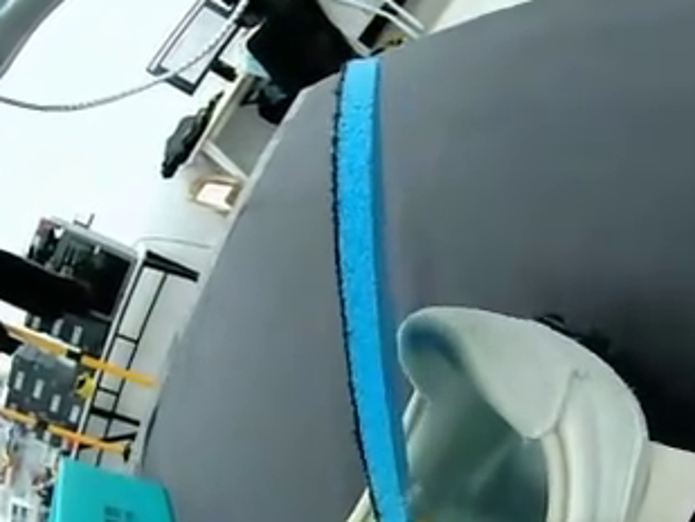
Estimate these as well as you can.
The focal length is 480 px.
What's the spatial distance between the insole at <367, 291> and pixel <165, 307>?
316.3 cm

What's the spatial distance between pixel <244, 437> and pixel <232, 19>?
48.2 cm

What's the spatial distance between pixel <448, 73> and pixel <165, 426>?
63.6 cm

